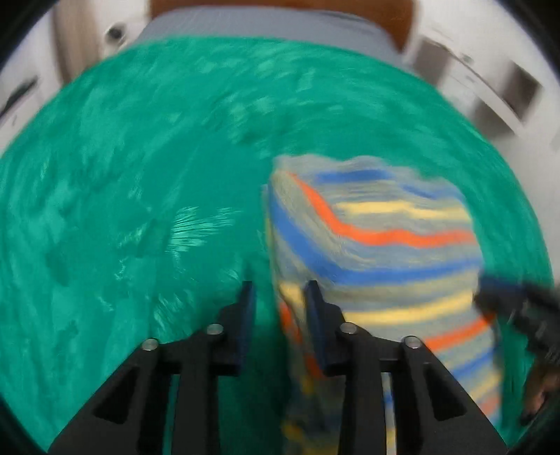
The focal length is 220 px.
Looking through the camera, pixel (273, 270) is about 127 mm away.
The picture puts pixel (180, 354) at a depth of 66 mm.
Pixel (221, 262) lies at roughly 126 mm from the camera.
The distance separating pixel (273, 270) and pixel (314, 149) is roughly 126 mm.
